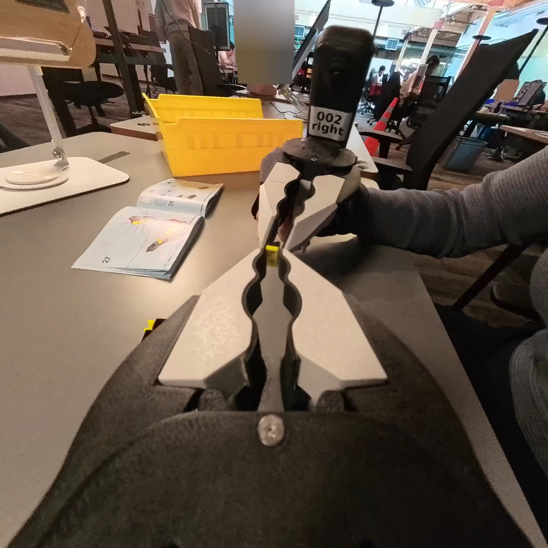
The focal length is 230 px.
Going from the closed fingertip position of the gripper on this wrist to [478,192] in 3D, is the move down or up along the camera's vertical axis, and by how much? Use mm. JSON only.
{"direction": "up", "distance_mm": 97}

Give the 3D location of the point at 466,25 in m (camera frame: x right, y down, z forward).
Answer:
(3.923, -5.070, 4.692)

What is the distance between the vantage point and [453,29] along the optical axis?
15.444 feet

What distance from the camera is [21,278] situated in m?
0.224

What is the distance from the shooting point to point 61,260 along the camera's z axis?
24.8 cm

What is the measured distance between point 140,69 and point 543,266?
5607 millimetres

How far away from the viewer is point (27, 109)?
3.217 m

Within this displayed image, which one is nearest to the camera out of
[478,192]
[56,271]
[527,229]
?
[56,271]

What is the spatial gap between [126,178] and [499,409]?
0.625m

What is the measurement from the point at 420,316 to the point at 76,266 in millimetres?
374

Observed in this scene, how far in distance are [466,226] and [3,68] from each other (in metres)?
5.883

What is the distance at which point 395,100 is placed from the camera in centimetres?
310.5

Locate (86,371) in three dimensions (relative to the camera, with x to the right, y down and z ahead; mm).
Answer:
(-138, 71, 169)

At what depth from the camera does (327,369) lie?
0.067 m

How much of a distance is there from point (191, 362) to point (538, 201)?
40.7 centimetres

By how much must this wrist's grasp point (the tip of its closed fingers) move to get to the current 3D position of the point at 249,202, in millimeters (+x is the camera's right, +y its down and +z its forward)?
(-45, -112, 257)

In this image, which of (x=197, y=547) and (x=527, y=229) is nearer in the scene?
(x=197, y=547)

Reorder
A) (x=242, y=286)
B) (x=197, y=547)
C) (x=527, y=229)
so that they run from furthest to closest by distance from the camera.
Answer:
(x=527, y=229) > (x=242, y=286) > (x=197, y=547)

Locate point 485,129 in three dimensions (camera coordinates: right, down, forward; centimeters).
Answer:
(362.0, -247.3, 393.3)

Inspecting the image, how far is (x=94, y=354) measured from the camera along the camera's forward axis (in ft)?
0.585

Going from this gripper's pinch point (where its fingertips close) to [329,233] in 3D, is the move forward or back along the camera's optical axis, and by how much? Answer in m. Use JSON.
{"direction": "forward", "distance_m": 0.162}

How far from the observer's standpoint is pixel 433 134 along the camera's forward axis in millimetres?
992

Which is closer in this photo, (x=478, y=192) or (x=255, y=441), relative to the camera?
(x=255, y=441)

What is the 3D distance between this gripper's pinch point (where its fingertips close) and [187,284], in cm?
13.4

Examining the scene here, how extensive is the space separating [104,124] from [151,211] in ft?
10.183

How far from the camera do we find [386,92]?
414.9 cm
